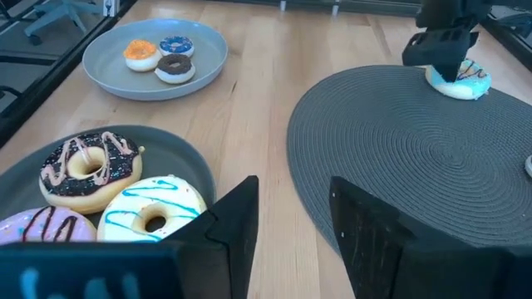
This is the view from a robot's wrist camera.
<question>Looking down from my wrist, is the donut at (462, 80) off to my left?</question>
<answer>No</answer>
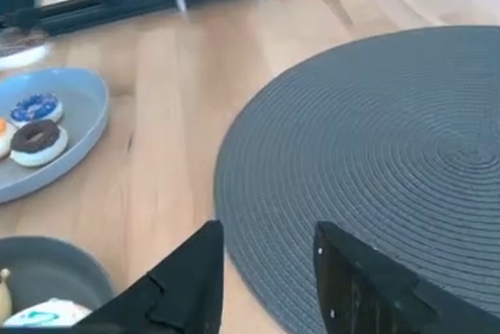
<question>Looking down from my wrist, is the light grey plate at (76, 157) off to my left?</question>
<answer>Yes</answer>
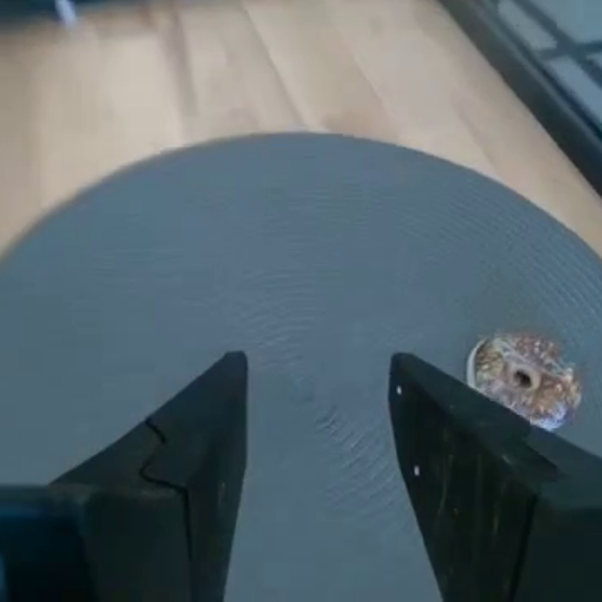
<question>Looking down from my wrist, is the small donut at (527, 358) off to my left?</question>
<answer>No</answer>
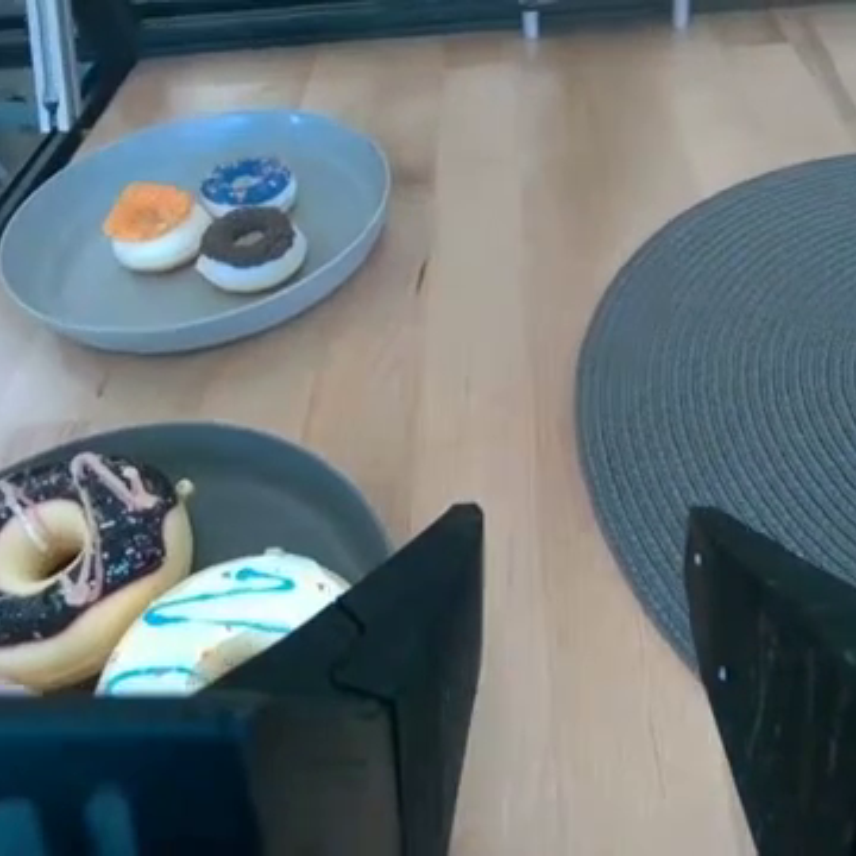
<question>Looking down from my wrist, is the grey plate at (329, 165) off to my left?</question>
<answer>Yes</answer>
